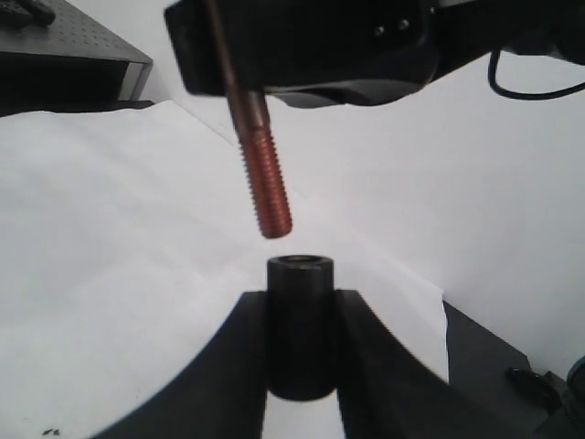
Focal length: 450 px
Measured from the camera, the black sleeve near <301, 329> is 11 centimeters away.
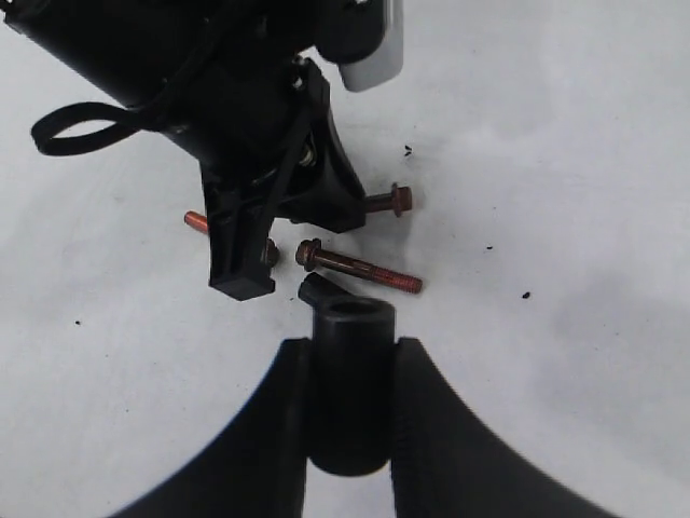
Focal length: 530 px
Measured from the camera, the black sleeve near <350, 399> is 10 centimeters away.
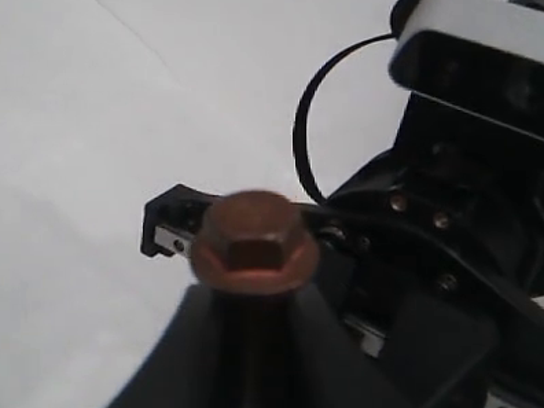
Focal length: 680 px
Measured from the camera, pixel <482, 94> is 19 centimeters away.
